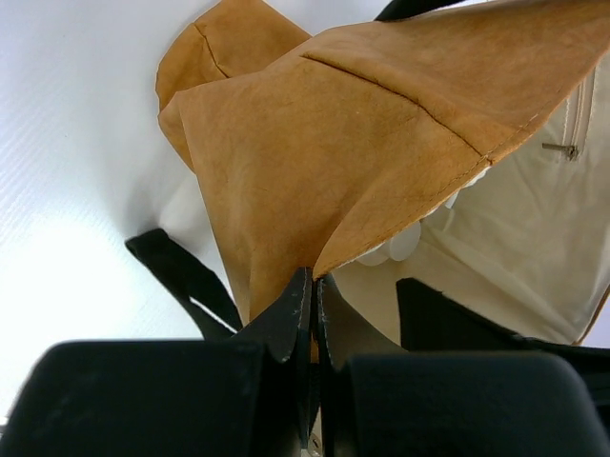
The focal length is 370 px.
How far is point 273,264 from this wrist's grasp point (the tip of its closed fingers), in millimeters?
19

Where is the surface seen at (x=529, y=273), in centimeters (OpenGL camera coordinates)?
(17.0, -3.5, -28.6)

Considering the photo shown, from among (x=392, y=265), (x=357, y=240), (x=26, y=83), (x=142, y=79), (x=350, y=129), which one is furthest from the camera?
(x=392, y=265)

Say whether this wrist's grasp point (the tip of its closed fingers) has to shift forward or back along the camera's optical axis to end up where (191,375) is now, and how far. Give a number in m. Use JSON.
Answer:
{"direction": "back", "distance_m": 0.116}

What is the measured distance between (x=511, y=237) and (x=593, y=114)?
0.346 feet

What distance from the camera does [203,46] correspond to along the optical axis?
11.24 inches

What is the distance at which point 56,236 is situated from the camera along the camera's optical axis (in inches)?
11.08

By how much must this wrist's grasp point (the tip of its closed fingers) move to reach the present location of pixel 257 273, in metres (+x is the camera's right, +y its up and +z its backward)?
(-0.024, 0.000, -0.013)

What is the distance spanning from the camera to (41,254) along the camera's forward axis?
279 mm

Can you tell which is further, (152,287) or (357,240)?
(152,287)

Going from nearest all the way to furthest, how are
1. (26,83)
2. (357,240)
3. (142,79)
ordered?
(357,240)
(26,83)
(142,79)

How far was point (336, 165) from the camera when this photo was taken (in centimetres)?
15.9

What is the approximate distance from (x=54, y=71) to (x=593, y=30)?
30.3cm

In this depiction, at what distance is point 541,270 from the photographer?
0.281m

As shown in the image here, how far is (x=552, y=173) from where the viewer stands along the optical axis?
0.966 ft

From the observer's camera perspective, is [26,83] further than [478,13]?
Yes

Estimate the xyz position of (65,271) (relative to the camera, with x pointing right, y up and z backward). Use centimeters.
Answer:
(-19.4, -3.4, -29.2)

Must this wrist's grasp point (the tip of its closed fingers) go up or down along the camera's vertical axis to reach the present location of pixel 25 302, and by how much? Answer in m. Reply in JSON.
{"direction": "down", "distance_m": 0.037}

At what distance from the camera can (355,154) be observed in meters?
0.156

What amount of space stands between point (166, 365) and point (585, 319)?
30.0 cm

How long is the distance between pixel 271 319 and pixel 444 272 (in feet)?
0.863

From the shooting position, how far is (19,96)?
0.797ft

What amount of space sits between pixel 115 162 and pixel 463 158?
26.4 cm

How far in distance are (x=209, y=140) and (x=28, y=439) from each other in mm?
193

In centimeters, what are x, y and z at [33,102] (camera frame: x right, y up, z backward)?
(-18.6, 8.6, -24.8)

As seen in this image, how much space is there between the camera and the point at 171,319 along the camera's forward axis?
366 mm

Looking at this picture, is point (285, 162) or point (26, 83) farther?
point (26, 83)
